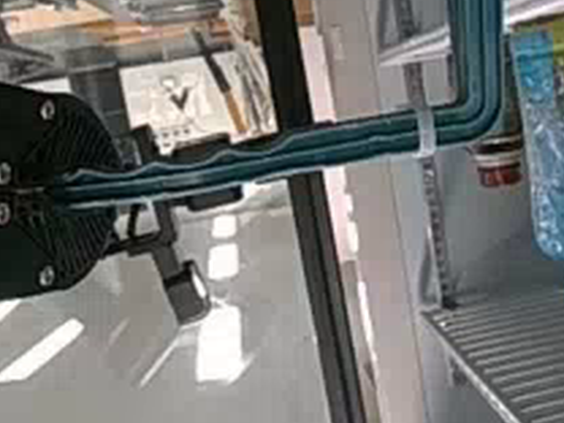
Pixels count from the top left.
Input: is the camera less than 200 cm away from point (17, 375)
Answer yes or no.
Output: yes
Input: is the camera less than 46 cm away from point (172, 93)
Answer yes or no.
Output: no
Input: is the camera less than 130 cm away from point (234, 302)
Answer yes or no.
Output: yes
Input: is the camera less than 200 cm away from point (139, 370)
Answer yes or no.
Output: yes
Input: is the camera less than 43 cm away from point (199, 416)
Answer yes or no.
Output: no
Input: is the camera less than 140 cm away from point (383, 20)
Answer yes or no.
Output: yes
